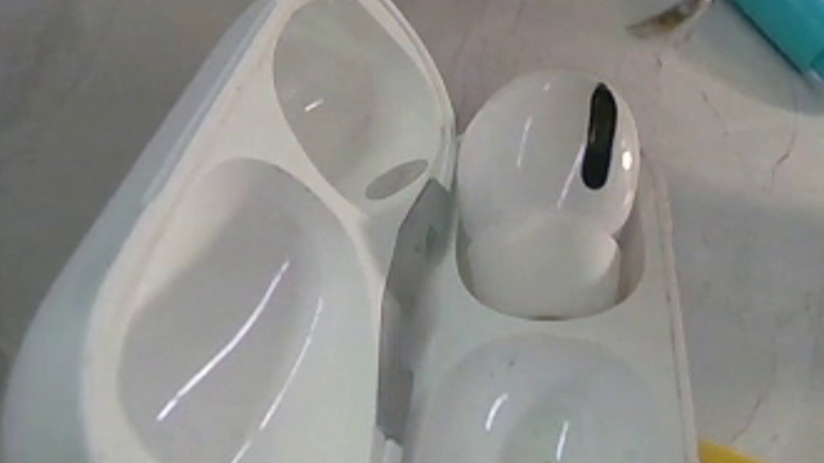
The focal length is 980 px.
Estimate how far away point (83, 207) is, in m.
0.283
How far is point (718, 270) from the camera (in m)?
0.358
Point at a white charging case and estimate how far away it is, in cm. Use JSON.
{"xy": [267, 451], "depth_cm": 5.6}
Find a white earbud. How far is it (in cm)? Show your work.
Position in the image: (548, 153)
Opposite edges: (459, 194), (636, 194)
Size in pixels = 636 − 459 = 177 px
Physical size ≈ 1.4 cm
Distance from the camera = focal length × physical size / size in pixels = 980 × 1.4 / 177 = 7.8 cm
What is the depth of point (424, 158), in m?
0.083
